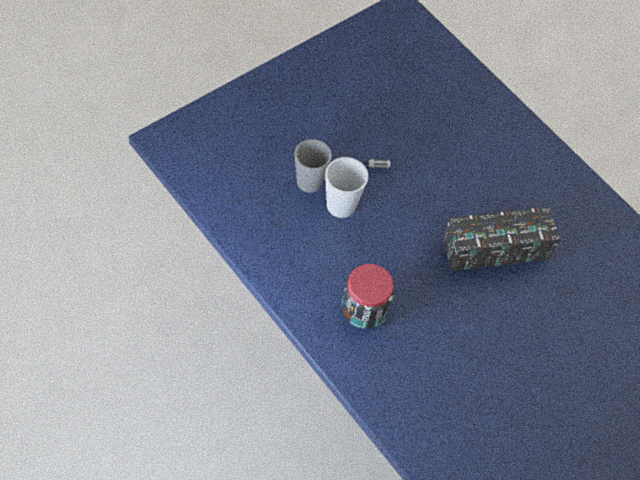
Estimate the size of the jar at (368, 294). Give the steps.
Physical size ≈ 11.4 cm
Endpoints: (361, 327), (375, 265)
Size in the image = √((375 − 361)² + (327 − 265)²) = 64 px
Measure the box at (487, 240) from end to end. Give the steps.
Physical size ≈ 20.4 cm
Endpoints: (445, 245), (557, 232)
Size in the image = √((557 − 445)² + (245 − 232)²) = 113 px
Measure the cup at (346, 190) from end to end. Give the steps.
Physical size ≈ 11.0 cm
Endpoints: (345, 157), (348, 215)
Size in the image = √((348 − 345)² + (215 − 157)²) = 58 px
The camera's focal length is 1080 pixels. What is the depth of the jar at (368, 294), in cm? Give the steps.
Depth = focal length × physical size ÷ size in the image = 1080 × 11.4 ÷ 64 = 192.4 cm
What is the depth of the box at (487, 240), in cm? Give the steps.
Depth = focal length × physical size ÷ size in the image = 1080 × 20.4 ÷ 113 = 195.0 cm
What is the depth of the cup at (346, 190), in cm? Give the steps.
Depth = focal length × physical size ÷ size in the image = 1080 × 11.0 ÷ 58 = 204.8 cm
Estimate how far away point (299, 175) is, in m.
2.026
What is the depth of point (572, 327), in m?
1.963
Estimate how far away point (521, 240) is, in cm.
196.1
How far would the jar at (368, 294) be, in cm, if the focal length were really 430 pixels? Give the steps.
Depth = focal length × physical size ÷ size in the image = 430 × 11.4 ÷ 64 = 76.6 cm
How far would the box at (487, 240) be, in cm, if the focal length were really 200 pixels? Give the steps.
Depth = focal length × physical size ÷ size in the image = 200 × 20.4 ÷ 113 = 36.1 cm
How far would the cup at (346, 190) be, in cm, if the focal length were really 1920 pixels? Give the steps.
Depth = focal length × physical size ÷ size in the image = 1920 × 11.0 ÷ 58 = 364.1 cm
